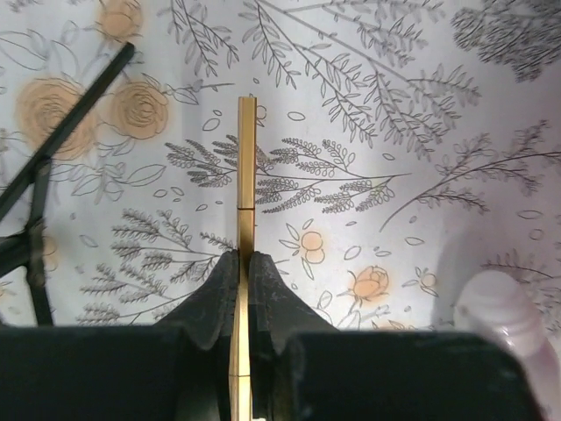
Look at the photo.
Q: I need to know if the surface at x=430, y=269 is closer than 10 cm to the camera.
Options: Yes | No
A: No
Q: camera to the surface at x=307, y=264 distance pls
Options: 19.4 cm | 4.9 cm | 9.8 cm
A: 19.4 cm
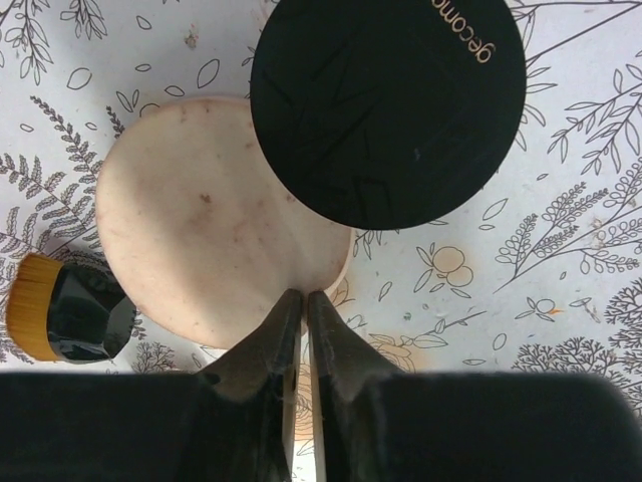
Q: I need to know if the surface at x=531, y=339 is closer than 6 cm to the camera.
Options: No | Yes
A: No
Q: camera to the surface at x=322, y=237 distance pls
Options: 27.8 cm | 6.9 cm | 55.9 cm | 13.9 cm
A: 13.9 cm
